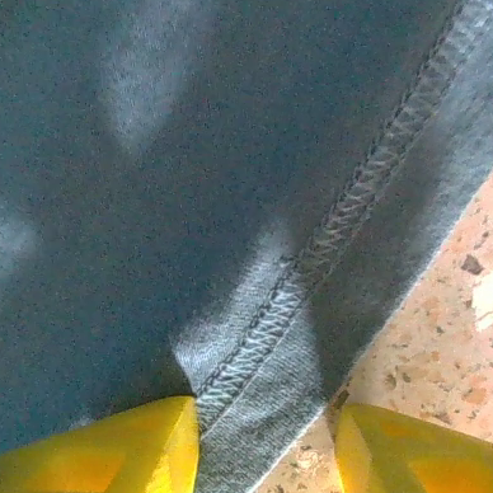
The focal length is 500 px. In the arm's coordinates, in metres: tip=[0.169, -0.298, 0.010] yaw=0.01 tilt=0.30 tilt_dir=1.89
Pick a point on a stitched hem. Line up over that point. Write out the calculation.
Stitched hem: pixel (318, 258)
Where the gripper would land: (269, 426)
Error right in the image ≈ 0.008 m
Error up in the image ≈ 0.033 m
Image right, in the arm's axes = (cos(yaw), sin(yaw)) = (cos(0.01), sin(0.01)) = (1.000, 0.010)
Image up, in the arm's axes = (-sin(yaw), cos(yaw)) = (-0.010, 1.000)
Move = error right × image right + error up × image up = 0.008 × (1.000, 0.010) + 0.033 × (-0.010, 1.000) = (0.008, 0.033) m
New position = tip + move = (0.169, -0.298) + (0.008, 0.033) = (0.177, -0.265) m
Length of the move = √(0.008² + 0.033²) = 0.034 m
Lined up before the move (within 0.02 m)? 0.034 ≥ 0.02, so no
